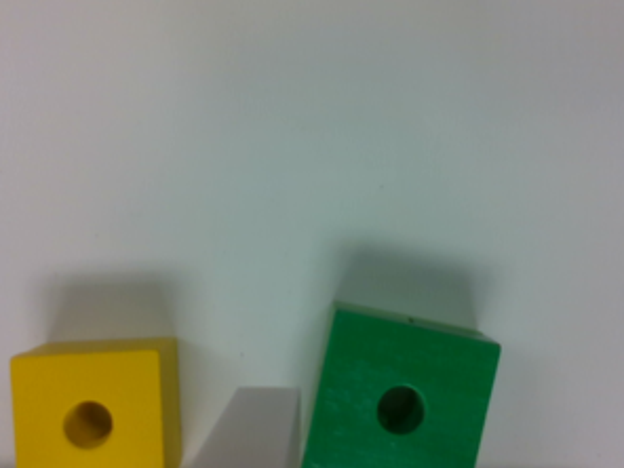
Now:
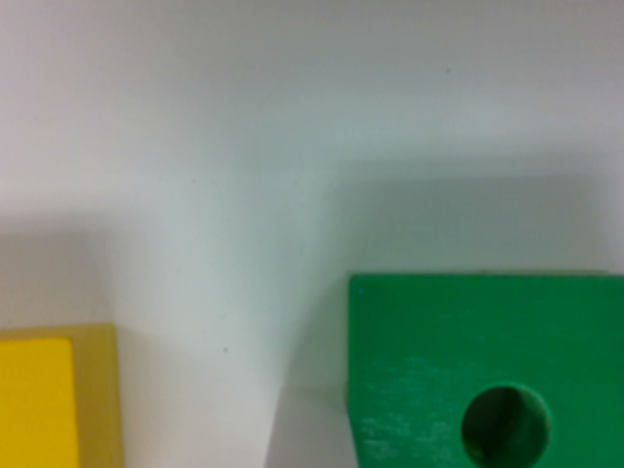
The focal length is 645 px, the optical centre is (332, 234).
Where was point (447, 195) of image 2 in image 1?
[380, 264]
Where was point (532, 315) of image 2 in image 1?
[415, 345]
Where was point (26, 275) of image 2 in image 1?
[124, 307]
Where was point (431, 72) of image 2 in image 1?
[372, 189]
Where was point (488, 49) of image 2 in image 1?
[407, 176]
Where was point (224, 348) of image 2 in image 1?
[241, 354]
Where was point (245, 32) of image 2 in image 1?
[259, 163]
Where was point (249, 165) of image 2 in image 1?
[259, 244]
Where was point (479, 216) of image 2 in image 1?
[399, 278]
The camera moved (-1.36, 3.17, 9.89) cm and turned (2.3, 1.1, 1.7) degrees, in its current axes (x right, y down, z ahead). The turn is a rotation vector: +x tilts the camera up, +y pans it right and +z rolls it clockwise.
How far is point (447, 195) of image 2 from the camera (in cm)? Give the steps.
Match in image 1: (380, 264)
Lens distortion: small
Without the rotation = (380, 264) rotated by (-2.3, -1.1, -1.7) degrees = (369, 289)
Disparity in y = 289 − 195 = 94 px
Pixels from centre = 289 − 234 = 55 px
Depth = (focal length × move down − pixels from centre × move ahead) ÷ disparity = (645 × 3.17 − 55 × 9.89) ÷ 94 = (2044.65 − 543.95) ÷ 94 = 1500.7 ÷ 94 = 16.0 cm
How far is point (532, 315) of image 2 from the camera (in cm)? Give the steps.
Match in image 1: (415, 345)
Lens distortion: small
Without the rotation = (415, 345) rotated by (-2.3, -1.1, -1.7) degrees = (407, 369)
Disparity in x = 407 − 532 = -125 px
Pixels from centre = 407 − 332 = 75 px
Depth = (focal length × move right − pixels from centre × move ahead) ÷ disparity = (645 × (-1.36) − 75 × 9.89) ÷ (-125) = (-877.2 − 741.75) ÷ (-125) = -1618.95 ÷ (-125) = 13.0 cm
